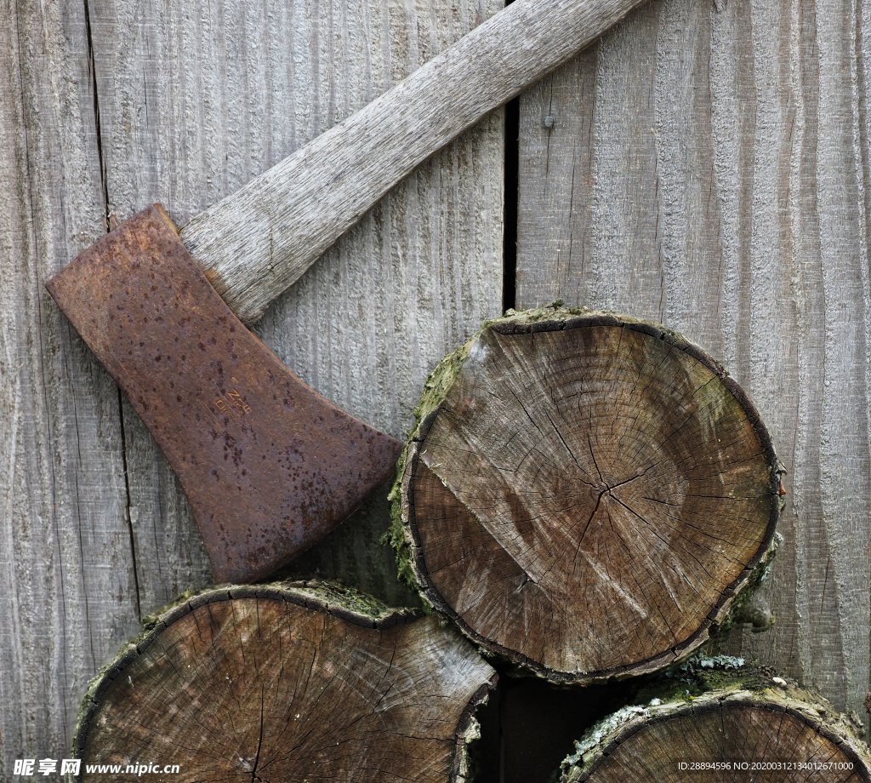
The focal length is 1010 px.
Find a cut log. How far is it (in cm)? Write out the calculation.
Location: (583, 493)
Opposite edges: (406, 448), (771, 545)
Apparent size = sqrt((771 - 406)^2 + (545 - 448)^2) = 378 px
Real size ≈ 17.0 cm
Depth = focal length * real size / apparent size = 1010 * 17.0 / 378 = 45.4 cm
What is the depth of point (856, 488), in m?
0.551
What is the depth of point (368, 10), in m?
0.531
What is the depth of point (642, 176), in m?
0.540
